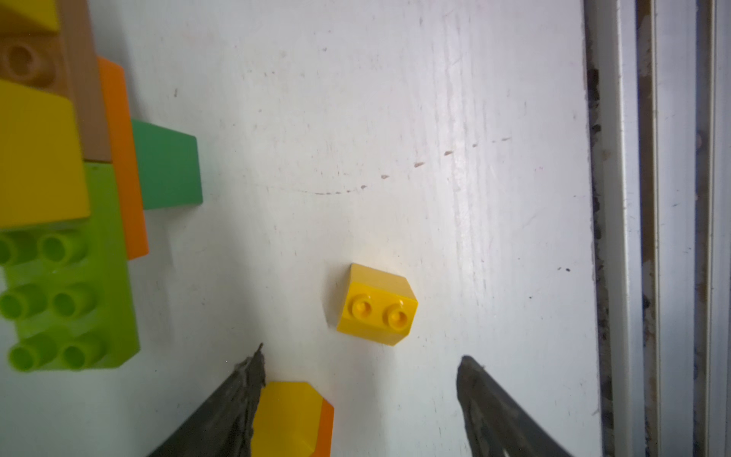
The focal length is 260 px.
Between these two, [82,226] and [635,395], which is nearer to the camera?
[82,226]

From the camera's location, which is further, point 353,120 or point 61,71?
point 353,120

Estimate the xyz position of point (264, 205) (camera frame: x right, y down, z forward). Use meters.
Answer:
(-0.051, -0.010, 0.135)

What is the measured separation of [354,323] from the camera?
0.384ft

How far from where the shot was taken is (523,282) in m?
0.143

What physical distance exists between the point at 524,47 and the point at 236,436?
0.193 meters

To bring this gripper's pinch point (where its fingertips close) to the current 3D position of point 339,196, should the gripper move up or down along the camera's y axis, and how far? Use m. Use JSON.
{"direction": "up", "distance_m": 0.065}

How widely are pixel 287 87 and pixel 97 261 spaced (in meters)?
0.100

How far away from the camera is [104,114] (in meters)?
0.082

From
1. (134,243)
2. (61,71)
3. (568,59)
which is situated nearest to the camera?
(61,71)

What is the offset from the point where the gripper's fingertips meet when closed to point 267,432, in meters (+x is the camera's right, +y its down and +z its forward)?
(-0.044, 0.039, 0.023)

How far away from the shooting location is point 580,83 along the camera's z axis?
0.129m

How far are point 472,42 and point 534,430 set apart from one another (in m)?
0.146

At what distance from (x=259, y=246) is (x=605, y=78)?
195 millimetres

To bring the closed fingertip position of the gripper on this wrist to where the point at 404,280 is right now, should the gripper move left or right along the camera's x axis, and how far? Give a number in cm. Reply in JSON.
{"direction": "right", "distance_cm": 2.3}

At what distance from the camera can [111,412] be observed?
0.497 feet

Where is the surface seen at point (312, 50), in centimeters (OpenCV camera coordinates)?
(-2.4, -8.0, 12.5)

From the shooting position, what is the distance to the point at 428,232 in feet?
0.455

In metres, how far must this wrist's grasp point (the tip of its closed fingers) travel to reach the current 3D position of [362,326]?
0.023

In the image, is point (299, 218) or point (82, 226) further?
point (299, 218)

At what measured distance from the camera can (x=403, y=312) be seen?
0.374ft

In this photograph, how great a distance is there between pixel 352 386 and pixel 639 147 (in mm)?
198

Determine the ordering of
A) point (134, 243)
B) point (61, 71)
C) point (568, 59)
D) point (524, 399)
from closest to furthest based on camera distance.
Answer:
point (61, 71) < point (134, 243) < point (568, 59) < point (524, 399)

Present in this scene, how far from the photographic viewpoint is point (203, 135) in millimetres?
130

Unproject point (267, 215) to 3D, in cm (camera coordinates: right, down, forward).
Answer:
(-5.0, -0.5, 13.6)

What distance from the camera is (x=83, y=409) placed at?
15.1 cm

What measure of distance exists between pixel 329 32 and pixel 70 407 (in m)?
0.246
